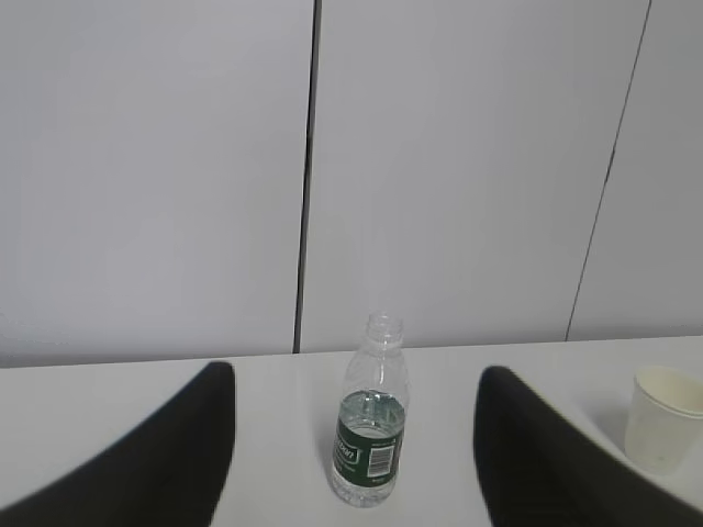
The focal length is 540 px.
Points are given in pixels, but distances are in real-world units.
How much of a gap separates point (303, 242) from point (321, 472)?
0.839ft

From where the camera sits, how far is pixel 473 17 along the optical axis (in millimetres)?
580

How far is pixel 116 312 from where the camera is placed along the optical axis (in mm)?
626

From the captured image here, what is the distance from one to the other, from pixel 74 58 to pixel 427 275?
18.05 inches

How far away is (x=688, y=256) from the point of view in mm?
796

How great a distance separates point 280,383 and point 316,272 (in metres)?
0.136

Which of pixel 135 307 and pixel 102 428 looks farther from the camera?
pixel 135 307

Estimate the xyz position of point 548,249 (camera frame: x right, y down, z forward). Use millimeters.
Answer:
(265, 7, 730)

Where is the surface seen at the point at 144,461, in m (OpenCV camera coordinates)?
(-0.030, 0.031, 0.078)

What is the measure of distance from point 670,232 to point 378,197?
17.32 inches

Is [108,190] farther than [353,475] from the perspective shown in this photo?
Yes

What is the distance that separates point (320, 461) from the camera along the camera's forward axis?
51.6 centimetres

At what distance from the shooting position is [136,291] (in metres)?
0.620

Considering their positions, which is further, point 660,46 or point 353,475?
point 660,46

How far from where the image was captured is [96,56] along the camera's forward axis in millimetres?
521

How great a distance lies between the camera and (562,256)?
2.428 ft

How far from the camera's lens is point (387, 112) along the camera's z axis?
0.599 m
